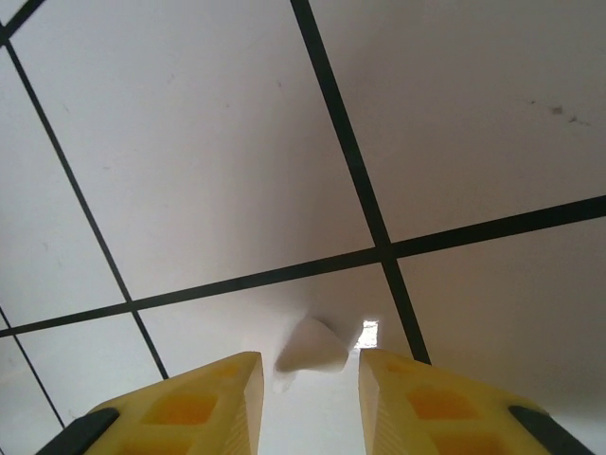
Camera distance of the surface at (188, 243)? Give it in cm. About 11.6cm.
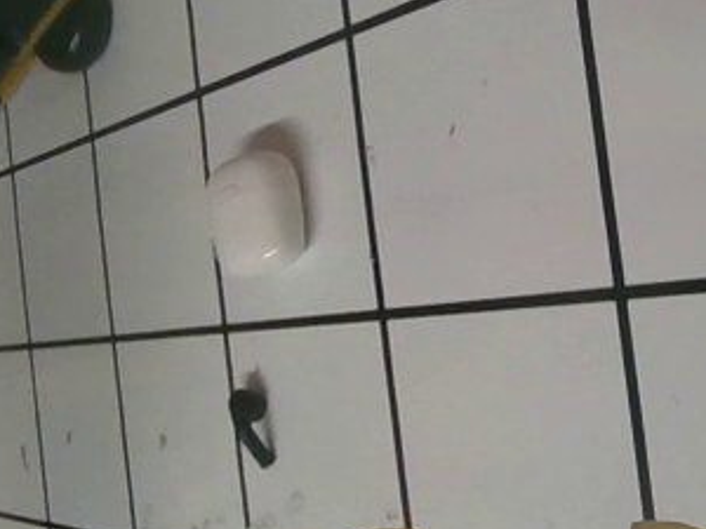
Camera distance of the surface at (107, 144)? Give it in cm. About 47.1cm.
